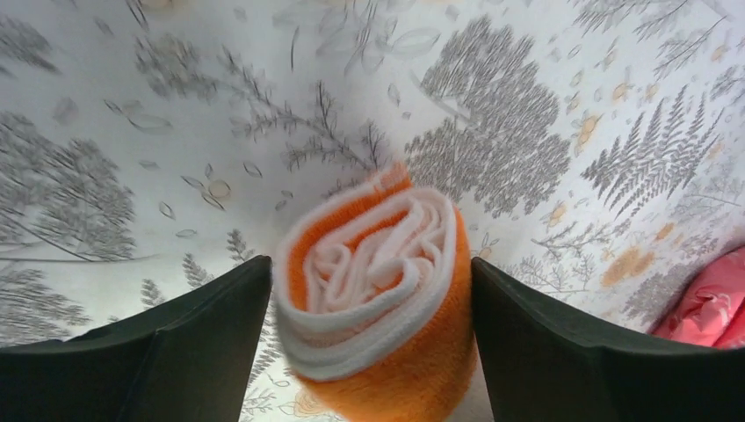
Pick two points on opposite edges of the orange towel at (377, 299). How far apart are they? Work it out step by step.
True size ≈ 6.8 cm
Endpoints: (277, 311), (470, 288)
Apparent size = √((470 − 277)² + (311 − 288)²) = 194 px
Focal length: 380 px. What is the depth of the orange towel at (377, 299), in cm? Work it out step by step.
Distance = focal length × true size ÷ apparent size = 380 × 6.8 ÷ 194 = 13.3 cm
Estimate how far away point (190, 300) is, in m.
0.097
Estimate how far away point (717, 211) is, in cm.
38.8
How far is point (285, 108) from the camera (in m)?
0.134
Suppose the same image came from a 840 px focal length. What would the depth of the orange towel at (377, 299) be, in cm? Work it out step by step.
Distance = focal length × true size ÷ apparent size = 840 × 6.8 ÷ 194 = 29.4 cm
